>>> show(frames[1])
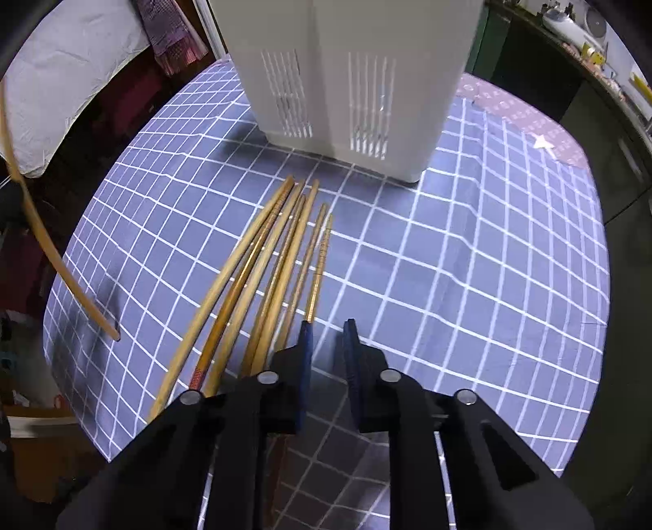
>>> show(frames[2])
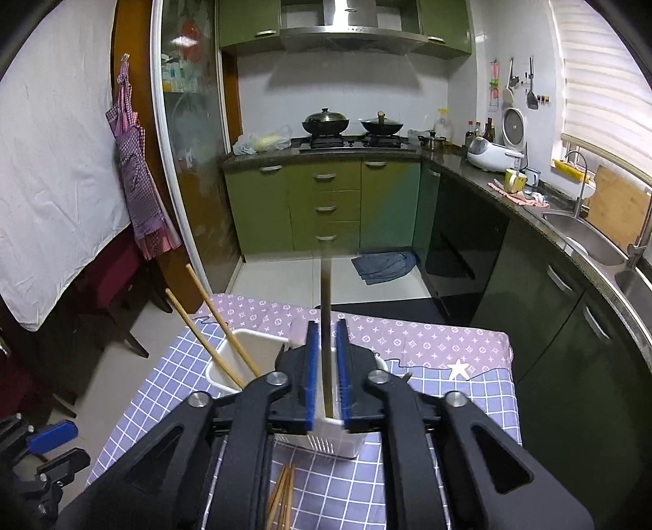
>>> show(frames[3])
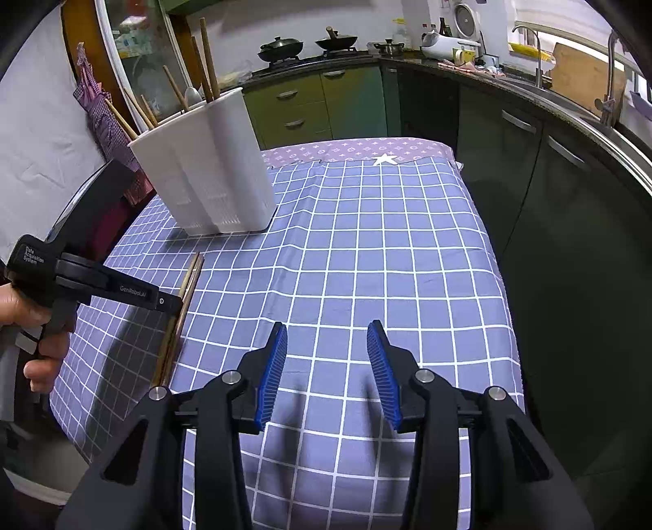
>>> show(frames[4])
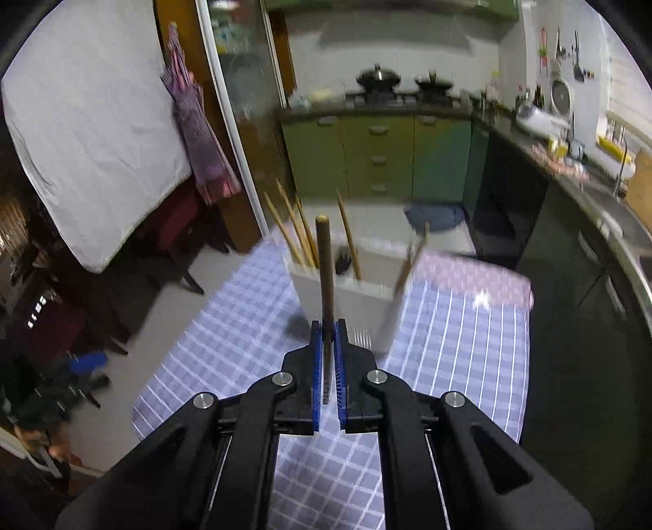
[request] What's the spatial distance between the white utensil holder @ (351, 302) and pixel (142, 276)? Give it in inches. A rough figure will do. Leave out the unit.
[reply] 82
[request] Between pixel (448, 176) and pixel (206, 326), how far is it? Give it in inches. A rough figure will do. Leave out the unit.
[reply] 69
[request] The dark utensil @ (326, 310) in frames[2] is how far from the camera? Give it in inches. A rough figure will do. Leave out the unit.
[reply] 5
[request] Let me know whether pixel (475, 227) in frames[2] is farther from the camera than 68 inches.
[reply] Nope
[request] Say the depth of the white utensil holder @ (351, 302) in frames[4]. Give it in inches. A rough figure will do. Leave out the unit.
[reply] 11
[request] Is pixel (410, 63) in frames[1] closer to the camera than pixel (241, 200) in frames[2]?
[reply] Yep
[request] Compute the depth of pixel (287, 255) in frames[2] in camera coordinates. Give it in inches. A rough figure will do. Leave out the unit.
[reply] 73
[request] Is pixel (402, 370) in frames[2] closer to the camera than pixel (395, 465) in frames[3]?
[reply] Nope
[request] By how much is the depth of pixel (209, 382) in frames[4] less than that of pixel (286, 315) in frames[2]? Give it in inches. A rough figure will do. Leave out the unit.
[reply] 4
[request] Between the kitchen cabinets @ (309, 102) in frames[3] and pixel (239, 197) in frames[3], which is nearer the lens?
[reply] pixel (239, 197) in frames[3]
